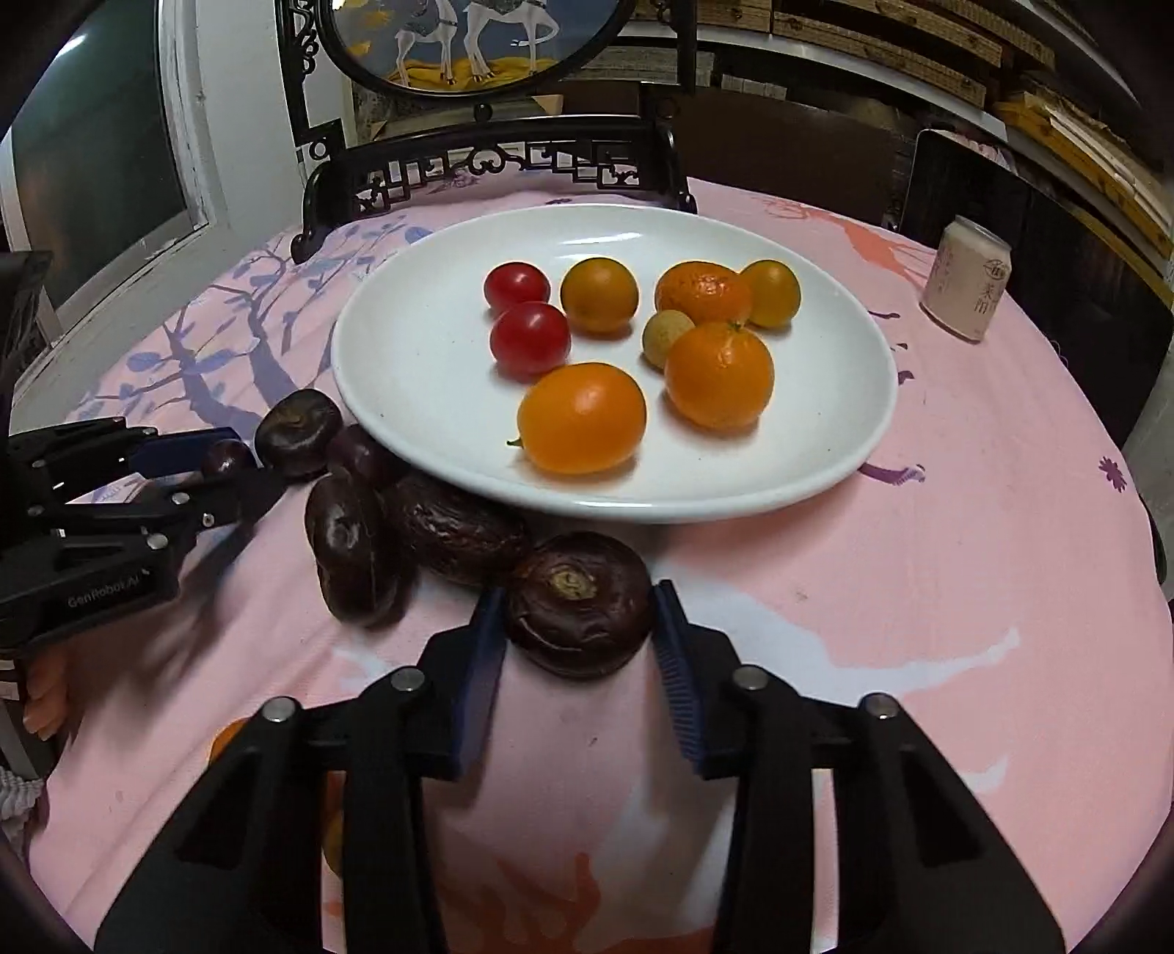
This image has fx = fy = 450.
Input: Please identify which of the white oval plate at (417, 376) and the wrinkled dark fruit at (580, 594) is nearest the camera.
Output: wrinkled dark fruit
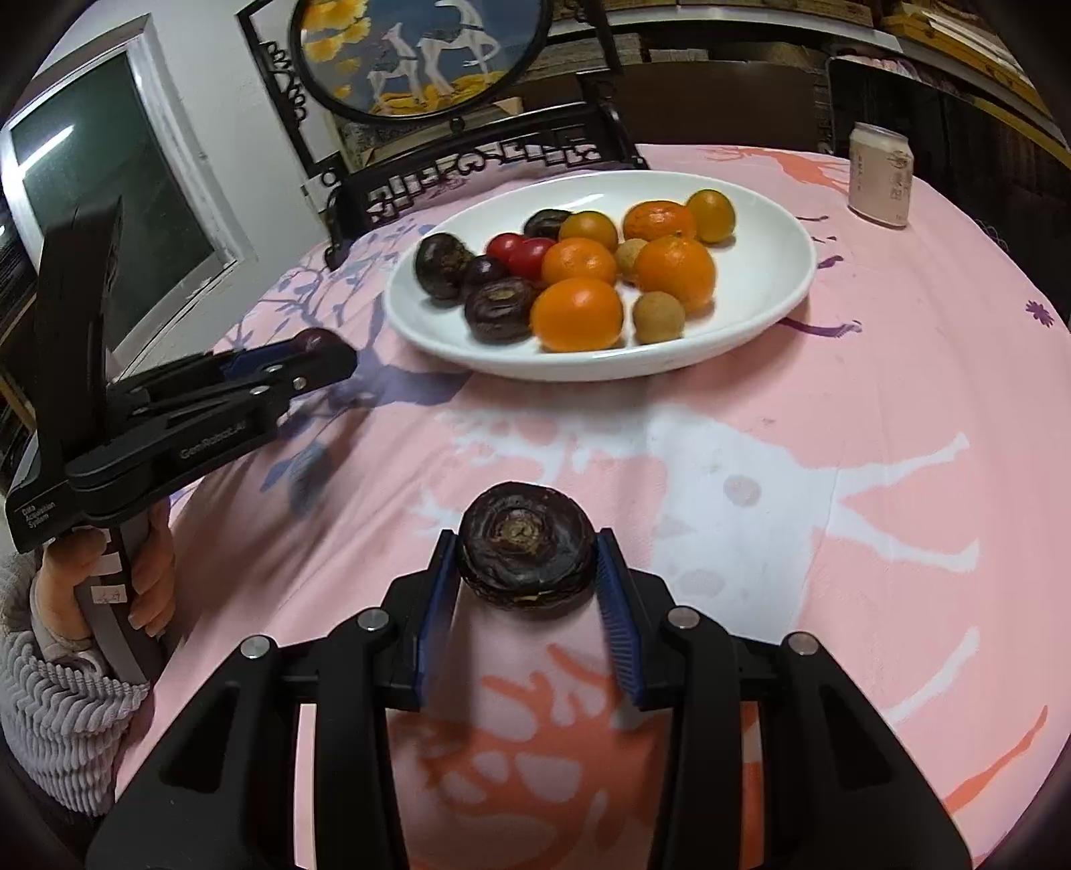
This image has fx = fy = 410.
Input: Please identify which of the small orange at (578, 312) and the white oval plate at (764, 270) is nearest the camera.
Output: small orange
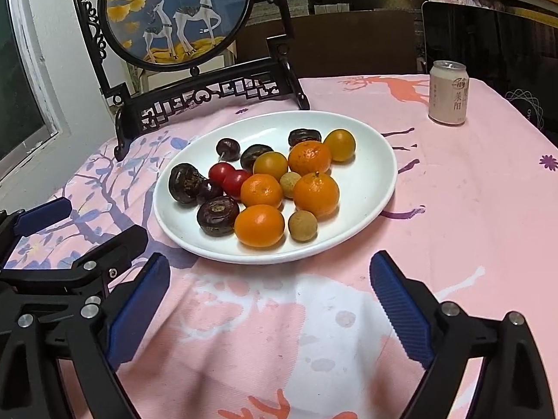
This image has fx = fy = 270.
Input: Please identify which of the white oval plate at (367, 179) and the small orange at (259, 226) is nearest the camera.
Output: small orange
